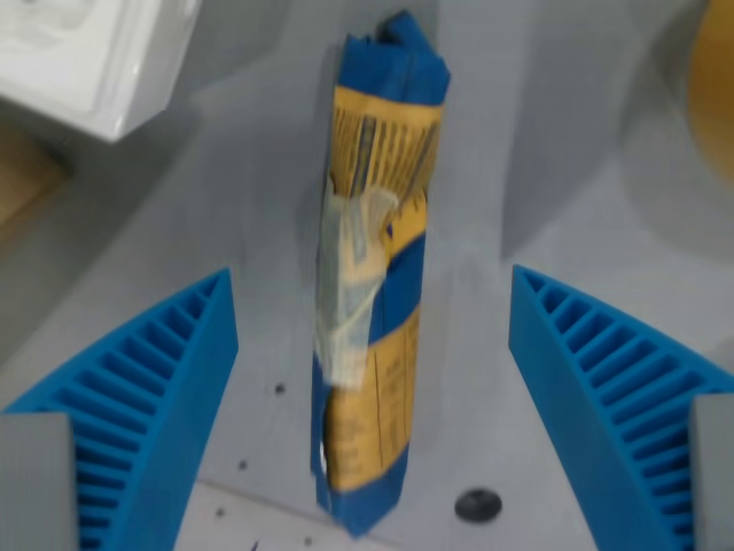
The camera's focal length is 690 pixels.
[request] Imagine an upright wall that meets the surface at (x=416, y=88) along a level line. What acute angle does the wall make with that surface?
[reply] 87 degrees
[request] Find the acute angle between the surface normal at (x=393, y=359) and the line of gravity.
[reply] 49 degrees
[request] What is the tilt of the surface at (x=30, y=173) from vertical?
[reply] 3 degrees
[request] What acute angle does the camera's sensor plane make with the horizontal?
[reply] 25 degrees
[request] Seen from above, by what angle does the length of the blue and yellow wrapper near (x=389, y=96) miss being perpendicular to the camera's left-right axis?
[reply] 4 degrees
